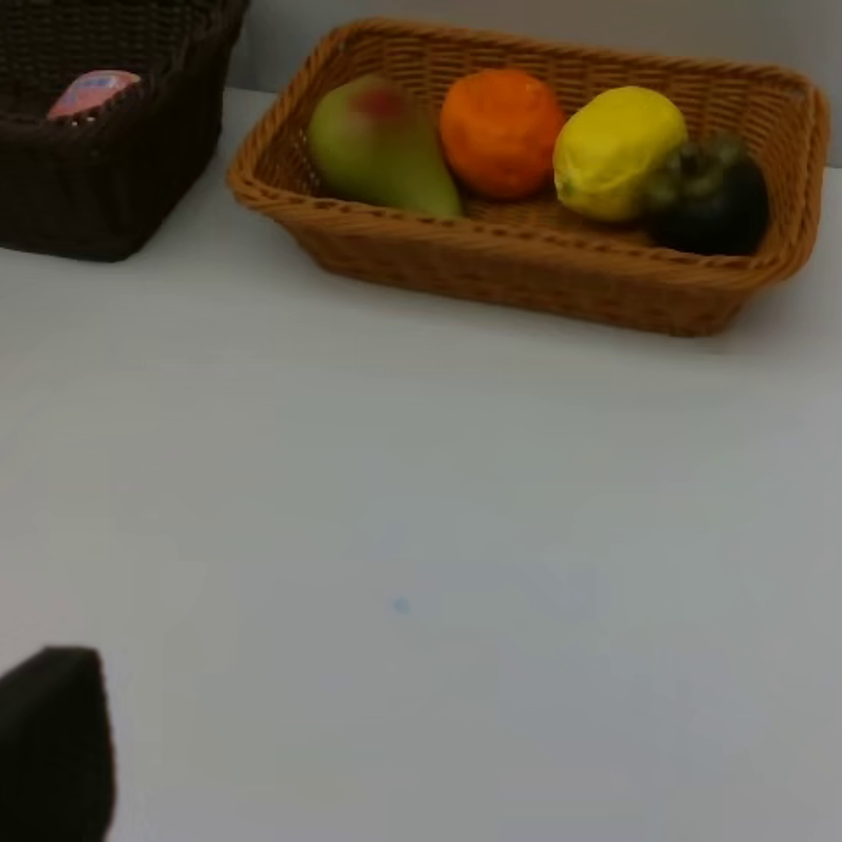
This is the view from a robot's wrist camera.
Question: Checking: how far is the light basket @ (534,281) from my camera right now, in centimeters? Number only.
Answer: 53.4

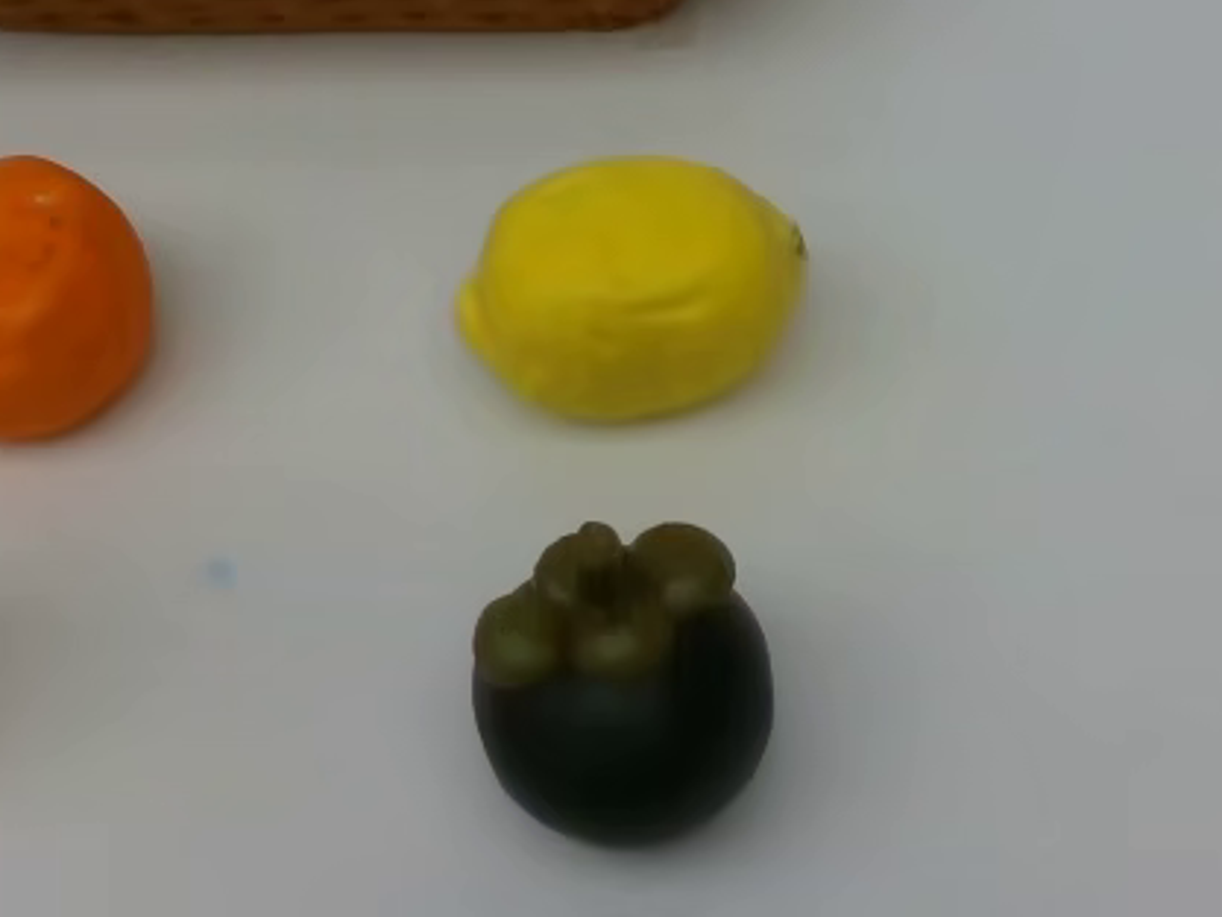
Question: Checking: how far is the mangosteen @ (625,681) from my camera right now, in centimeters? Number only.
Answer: 35.6

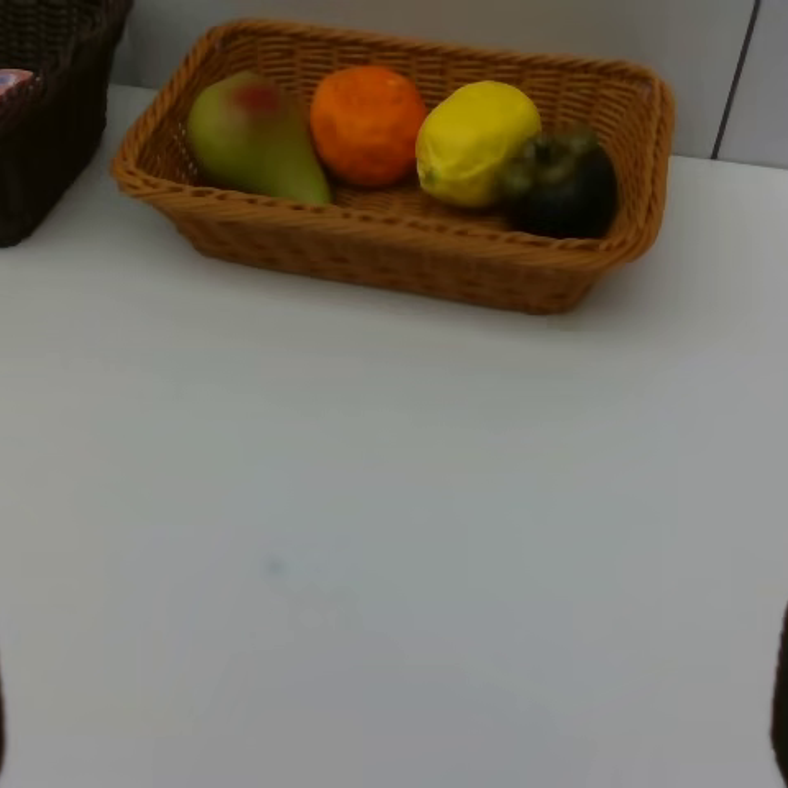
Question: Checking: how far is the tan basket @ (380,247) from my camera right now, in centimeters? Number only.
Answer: 52.3

